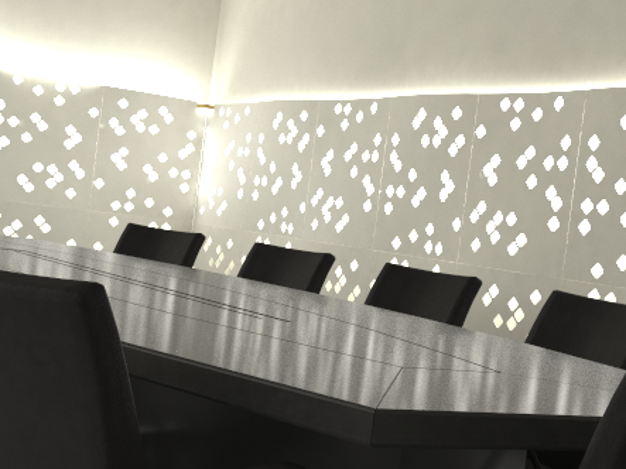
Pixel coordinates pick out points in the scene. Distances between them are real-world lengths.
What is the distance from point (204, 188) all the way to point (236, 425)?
16.6 ft

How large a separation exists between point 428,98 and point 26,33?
2.44 meters

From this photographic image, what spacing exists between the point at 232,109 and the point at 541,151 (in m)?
2.52

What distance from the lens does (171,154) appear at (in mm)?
6737

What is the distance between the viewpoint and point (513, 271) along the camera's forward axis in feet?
14.6

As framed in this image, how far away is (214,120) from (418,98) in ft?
6.34

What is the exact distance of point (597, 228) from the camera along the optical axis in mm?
4159

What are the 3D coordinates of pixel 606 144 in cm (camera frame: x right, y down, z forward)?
(98, -30, 414)

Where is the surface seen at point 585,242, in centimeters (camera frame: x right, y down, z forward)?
(92, 3, 420)

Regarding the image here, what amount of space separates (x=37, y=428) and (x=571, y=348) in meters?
1.70

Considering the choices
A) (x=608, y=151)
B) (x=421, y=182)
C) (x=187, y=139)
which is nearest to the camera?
(x=608, y=151)

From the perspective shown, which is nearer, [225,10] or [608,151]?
[608,151]

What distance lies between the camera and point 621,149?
4.08 metres

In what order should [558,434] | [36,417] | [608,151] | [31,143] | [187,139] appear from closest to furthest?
[36,417] → [558,434] → [608,151] → [31,143] → [187,139]

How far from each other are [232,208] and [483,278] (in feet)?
6.95

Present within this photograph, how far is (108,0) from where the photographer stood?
262 inches

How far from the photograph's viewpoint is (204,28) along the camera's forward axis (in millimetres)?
6938

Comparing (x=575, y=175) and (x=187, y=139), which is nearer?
(x=575, y=175)

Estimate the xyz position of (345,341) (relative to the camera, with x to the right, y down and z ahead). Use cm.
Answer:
(5, 17, 204)

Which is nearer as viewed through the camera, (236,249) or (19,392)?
(19,392)

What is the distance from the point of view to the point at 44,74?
21.3ft

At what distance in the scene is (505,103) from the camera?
4743mm

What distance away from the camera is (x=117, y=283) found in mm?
2746
